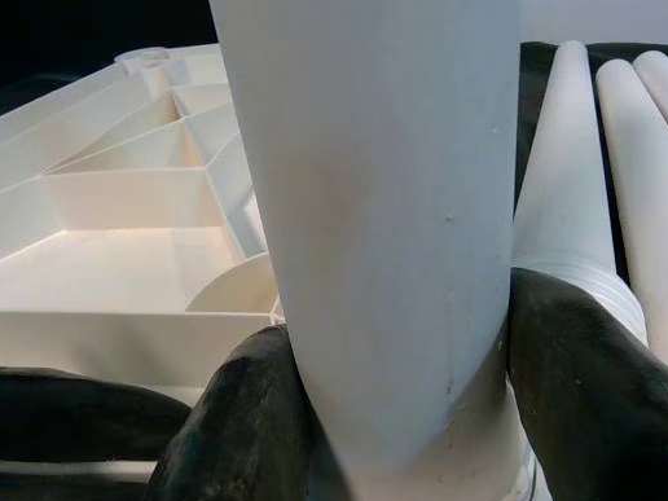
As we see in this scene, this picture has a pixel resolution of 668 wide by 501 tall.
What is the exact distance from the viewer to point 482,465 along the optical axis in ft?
0.278

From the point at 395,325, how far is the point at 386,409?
0.015 m

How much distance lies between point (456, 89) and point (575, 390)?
3.9 cm

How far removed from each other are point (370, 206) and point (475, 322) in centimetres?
2.4

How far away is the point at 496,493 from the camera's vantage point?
88 mm

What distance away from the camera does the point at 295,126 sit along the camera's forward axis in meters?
0.062

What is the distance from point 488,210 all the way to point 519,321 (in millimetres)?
20

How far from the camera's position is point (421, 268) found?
0.066 metres

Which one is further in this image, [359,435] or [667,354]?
[667,354]

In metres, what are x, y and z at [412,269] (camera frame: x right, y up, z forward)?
(0.010, -0.002, 0.066)

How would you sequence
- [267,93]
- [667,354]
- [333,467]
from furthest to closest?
[667,354], [333,467], [267,93]

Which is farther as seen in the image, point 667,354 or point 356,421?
point 667,354

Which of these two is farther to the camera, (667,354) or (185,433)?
(667,354)

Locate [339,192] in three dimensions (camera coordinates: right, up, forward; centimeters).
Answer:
(0.1, 0.7, 6.3)

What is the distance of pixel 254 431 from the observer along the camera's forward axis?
64mm

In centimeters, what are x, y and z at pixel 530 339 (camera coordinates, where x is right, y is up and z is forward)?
(2.9, -1.3, 7.5)

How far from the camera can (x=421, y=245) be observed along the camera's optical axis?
65 millimetres

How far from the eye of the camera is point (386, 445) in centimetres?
8.0

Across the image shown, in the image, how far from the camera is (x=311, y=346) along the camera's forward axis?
3.00 inches

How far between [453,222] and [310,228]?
1.8 cm

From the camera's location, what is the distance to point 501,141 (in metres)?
0.066

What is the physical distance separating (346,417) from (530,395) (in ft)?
0.090

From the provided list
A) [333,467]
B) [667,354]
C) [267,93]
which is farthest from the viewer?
[667,354]
